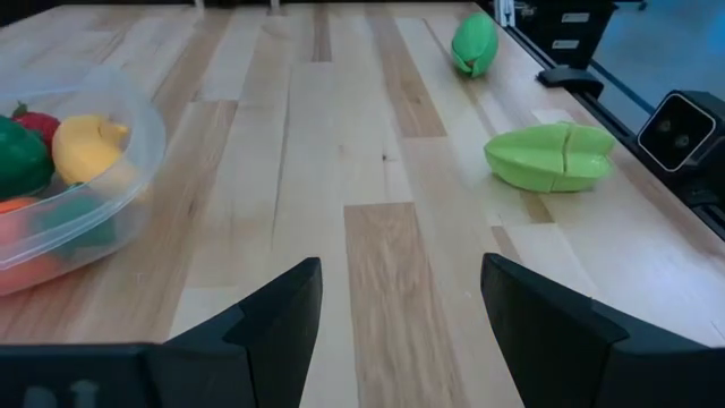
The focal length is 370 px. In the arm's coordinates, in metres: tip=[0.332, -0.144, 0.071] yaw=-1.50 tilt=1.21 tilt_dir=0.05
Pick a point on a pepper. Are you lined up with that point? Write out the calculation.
Pepper: pixel (26, 162)
Where the gripper would land, going straight down: (378, 391)
Offset right in the picture ≈ -0.202 m
Offset up in the picture ≈ 0.105 m
Picture right, in the arm's axes = (cos(yaw), sin(yaw)) = (cos(-1.50), sin(-1.50)) = (0.071, -0.997)
Picture up, in the arm's axes = (-sin(yaw), cos(yaw)) = (0.997, 0.071)
Move = offset right × picture right + offset up × picture up = -0.202 × (0.071, -0.997) + 0.105 × (0.997, 0.071) = (0.090, 0.209) m
New position = tip + move = (0.332, -0.144) + (0.090, 0.209) = (0.422, 0.065) m
Length of the move = √(0.090² + 0.209²) = 0.228 m
Lined up (within 0.02 m)? 0.228 ≥ 0.02, so no
